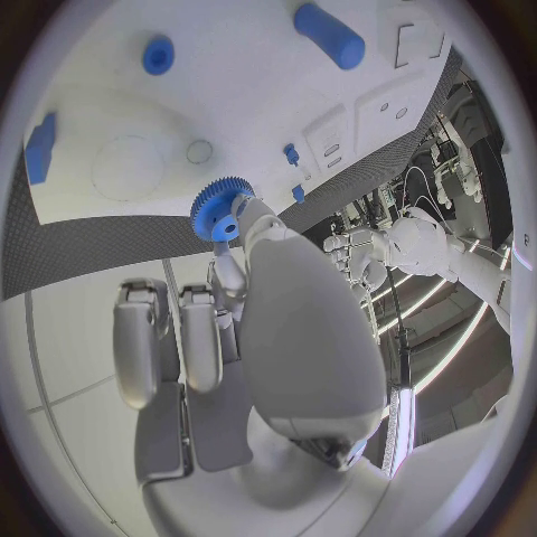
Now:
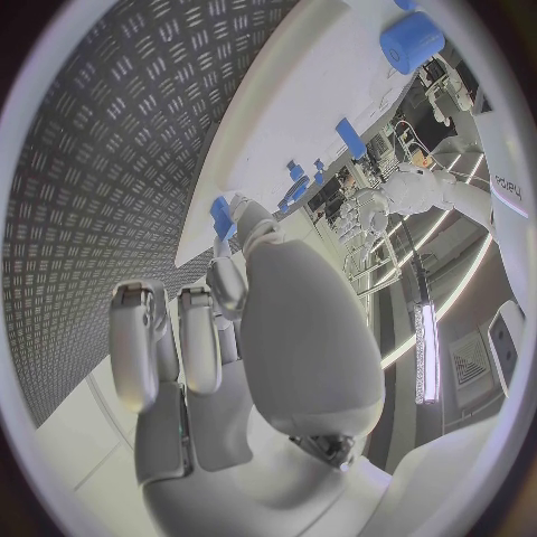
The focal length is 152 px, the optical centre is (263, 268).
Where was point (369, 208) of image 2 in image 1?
[364, 253]
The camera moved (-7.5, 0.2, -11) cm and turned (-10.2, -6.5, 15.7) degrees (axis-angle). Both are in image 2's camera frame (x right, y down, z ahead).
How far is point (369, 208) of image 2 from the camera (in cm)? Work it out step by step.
Match in image 1: (364, 253)
Lens distortion: too large to triangulate
Depth by eye ≈ 33.0 cm
